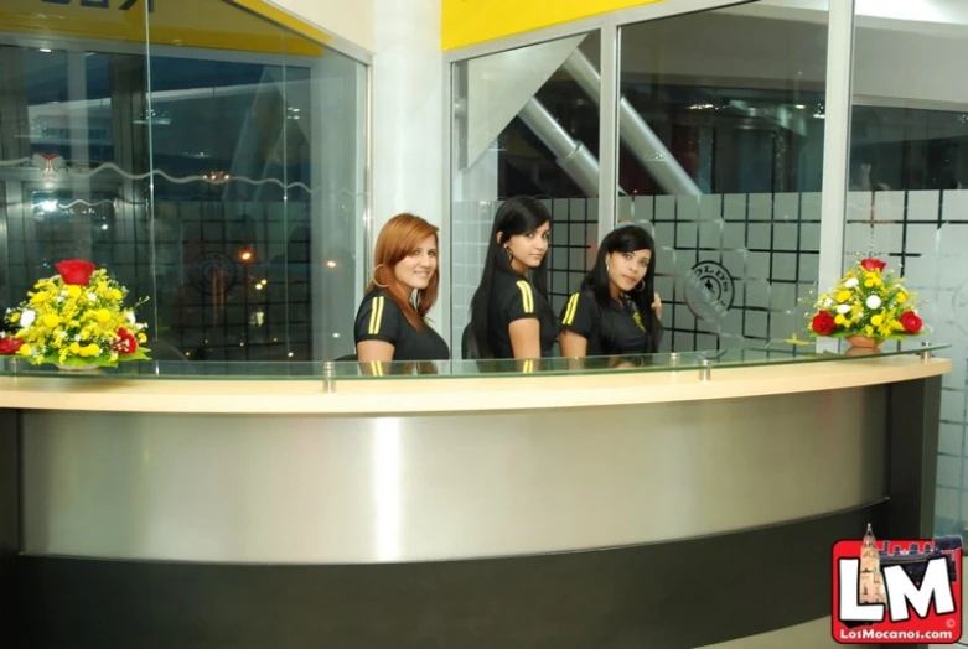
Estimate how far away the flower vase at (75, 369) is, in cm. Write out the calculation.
Opposite edges: (58, 369), (100, 369)
Actual size ≈ 11.2 cm
Apparent size = 100 - 58 = 42 px
Focal length ≈ 1060 px
Distance = focal length · actual size / apparent size = 1060 · 11.2 / 42 = 282.7 cm
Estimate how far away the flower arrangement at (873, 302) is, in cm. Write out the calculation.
Opposite edges: (807, 324), (924, 324)
Actual size ≈ 37.6 cm
Apparent size = 924 - 807 = 117 px
Distance = focal length · actual size / apparent size = 1060 · 37.6 / 117 = 340.6 cm
